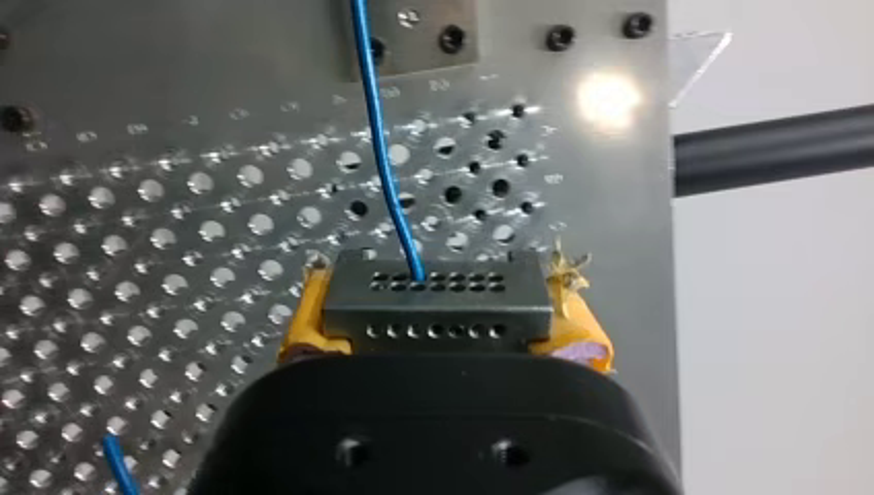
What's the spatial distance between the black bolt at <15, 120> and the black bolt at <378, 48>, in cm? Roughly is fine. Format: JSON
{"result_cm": 15}

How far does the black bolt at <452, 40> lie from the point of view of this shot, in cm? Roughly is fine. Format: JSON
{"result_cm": 26}

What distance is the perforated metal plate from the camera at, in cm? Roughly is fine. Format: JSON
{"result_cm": 27}

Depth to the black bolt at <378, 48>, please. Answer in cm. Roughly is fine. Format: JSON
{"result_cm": 26}

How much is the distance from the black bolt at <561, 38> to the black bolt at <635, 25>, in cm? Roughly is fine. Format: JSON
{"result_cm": 3}

